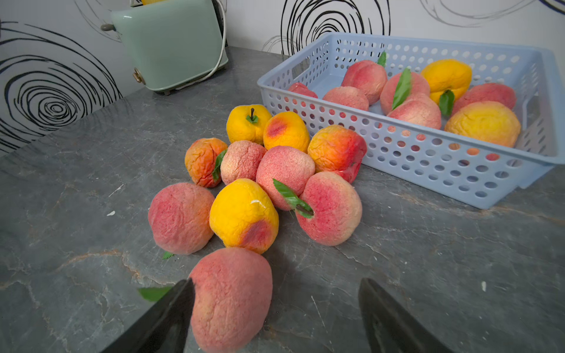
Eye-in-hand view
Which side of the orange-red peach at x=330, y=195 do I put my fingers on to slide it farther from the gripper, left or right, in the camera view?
Left
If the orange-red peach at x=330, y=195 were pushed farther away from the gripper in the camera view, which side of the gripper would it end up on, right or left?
Right
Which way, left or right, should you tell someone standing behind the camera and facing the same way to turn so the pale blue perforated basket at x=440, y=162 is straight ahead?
Right
